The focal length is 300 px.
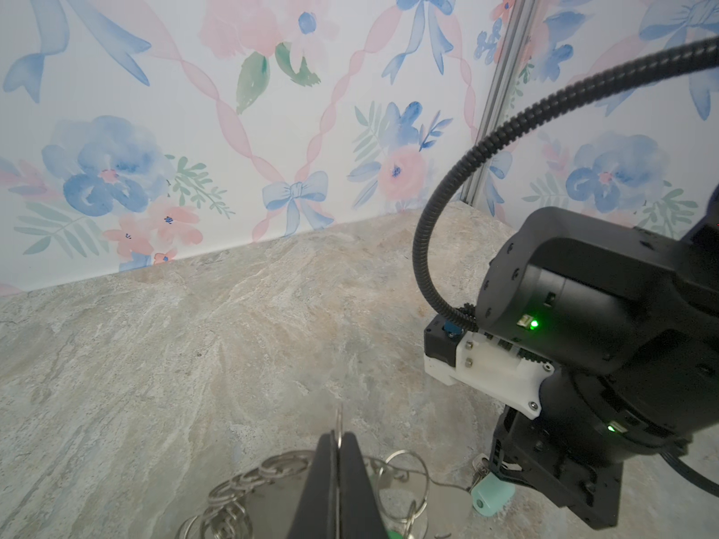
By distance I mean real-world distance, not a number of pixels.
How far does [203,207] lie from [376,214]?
1.264 ft

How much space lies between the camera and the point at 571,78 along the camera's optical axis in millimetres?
620

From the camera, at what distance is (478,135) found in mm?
780

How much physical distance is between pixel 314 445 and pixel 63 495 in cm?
21.5

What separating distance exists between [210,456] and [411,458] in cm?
19.2

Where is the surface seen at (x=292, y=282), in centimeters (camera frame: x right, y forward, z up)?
(-11.2, 48.9, -2.0)

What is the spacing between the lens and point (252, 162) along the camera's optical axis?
1.771 ft

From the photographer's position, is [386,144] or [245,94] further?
[386,144]

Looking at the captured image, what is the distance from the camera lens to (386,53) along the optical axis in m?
0.569

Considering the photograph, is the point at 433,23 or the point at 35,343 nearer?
the point at 35,343

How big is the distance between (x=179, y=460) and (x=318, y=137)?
1.698ft

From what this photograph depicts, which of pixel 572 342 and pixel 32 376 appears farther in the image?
pixel 32 376

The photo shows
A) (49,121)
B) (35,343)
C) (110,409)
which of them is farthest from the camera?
(49,121)

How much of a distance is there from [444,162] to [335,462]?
2.567 ft

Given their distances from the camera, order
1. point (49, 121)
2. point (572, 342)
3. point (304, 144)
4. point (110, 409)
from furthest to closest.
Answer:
point (304, 144), point (49, 121), point (110, 409), point (572, 342)

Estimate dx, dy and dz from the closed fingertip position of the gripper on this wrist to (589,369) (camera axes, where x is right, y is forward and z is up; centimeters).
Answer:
(11.5, 5.6, 0.7)

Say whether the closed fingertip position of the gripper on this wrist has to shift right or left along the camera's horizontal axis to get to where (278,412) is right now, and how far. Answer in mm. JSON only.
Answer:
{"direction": "left", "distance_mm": 80}

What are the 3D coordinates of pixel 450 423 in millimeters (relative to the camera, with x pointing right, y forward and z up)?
(94, 326, -153)

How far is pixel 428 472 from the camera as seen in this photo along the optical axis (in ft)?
0.936

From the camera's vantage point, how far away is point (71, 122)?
388mm

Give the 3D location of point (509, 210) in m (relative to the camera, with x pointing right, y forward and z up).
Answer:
(0.369, 0.781, 0.137)

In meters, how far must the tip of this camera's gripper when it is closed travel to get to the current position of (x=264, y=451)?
0.235

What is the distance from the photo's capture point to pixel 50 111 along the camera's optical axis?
1.221 feet

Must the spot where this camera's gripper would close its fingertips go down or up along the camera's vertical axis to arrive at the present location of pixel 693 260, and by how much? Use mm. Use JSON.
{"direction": "up", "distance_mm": 55}

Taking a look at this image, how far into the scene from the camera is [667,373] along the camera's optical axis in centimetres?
13.9

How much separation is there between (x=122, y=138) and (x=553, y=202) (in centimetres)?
81.7

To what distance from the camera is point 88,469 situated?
25.2 centimetres
